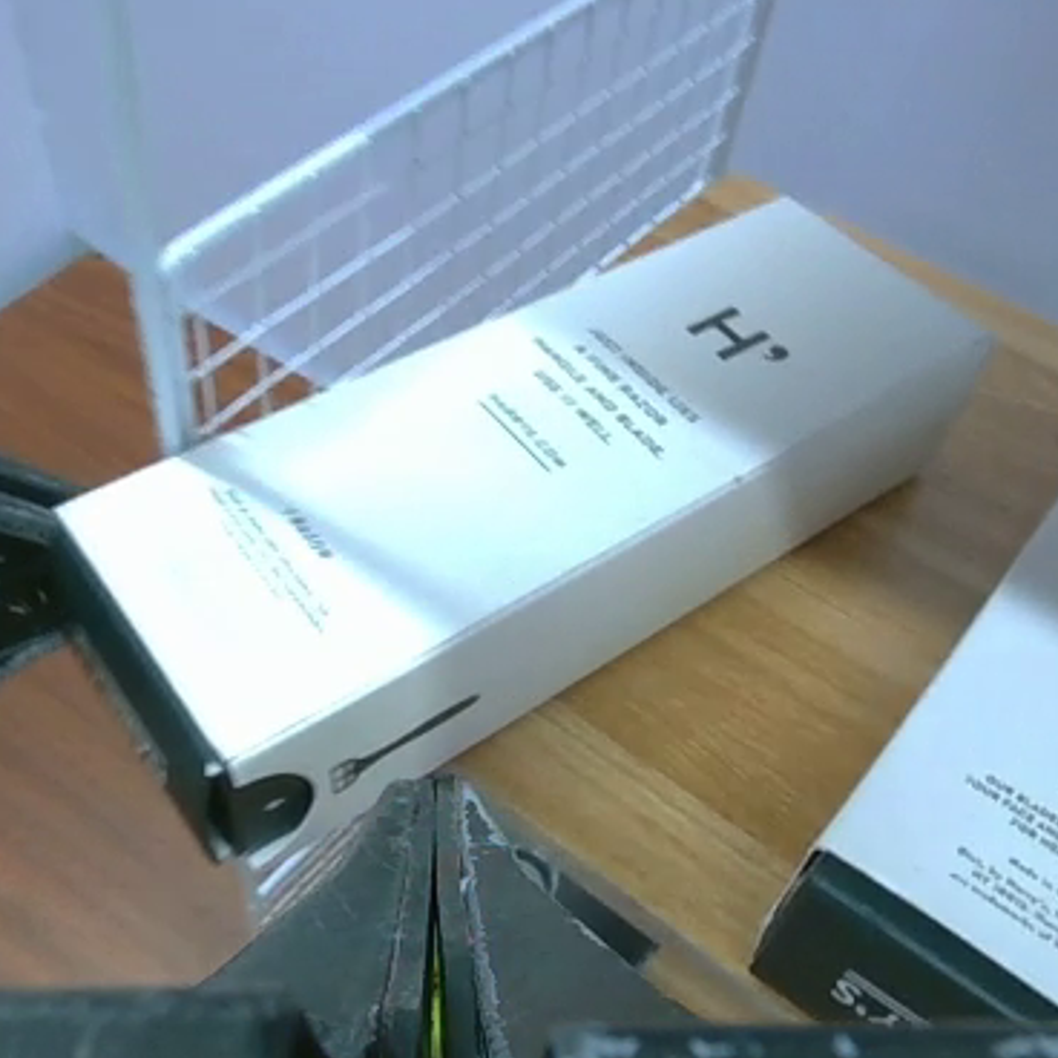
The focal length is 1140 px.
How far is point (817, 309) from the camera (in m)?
0.212
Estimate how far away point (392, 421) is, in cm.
18.9
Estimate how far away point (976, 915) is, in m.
0.143
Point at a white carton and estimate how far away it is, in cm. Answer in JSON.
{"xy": [323, 596], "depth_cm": 16.8}
